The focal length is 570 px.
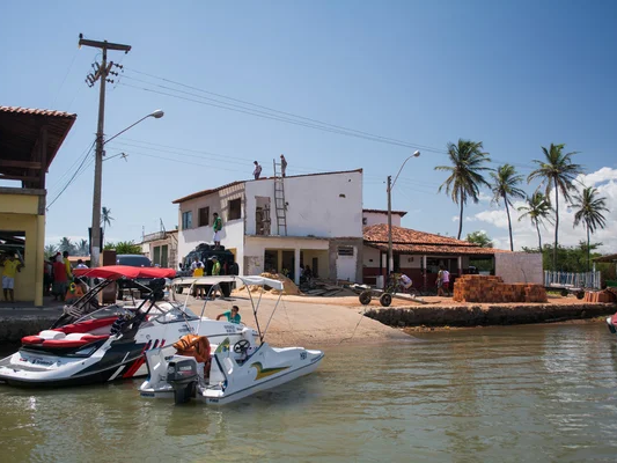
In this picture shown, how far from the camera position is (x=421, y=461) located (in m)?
7.52

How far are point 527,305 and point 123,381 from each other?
23.0 metres

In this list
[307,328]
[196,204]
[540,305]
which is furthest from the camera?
[196,204]

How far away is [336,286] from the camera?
3037 centimetres

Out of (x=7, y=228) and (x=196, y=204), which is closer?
(x=7, y=228)

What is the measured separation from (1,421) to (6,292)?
36.6 ft

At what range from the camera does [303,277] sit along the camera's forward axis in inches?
1252

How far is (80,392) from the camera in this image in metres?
11.2

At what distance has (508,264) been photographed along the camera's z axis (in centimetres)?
3775

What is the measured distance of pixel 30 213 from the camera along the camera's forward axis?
722 inches

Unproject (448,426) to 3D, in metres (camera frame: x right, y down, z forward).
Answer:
(2.25, 3.13, 9.13)

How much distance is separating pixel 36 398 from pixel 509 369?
10983mm

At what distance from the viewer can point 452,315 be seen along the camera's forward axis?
2601 cm

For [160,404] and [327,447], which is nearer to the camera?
[327,447]

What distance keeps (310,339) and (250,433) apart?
32.3 ft

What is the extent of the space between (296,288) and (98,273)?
16.8 m

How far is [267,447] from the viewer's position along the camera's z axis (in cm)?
796

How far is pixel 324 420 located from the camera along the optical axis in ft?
30.7

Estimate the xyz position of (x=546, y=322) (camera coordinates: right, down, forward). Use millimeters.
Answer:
(12431, 4740, 29725)

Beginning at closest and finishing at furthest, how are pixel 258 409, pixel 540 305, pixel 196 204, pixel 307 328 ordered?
pixel 258 409, pixel 307 328, pixel 540 305, pixel 196 204

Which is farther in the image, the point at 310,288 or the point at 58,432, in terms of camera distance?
the point at 310,288

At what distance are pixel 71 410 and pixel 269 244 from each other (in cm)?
2118

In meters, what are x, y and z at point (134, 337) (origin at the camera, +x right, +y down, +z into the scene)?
(-3.77, 2.30, 12.31)
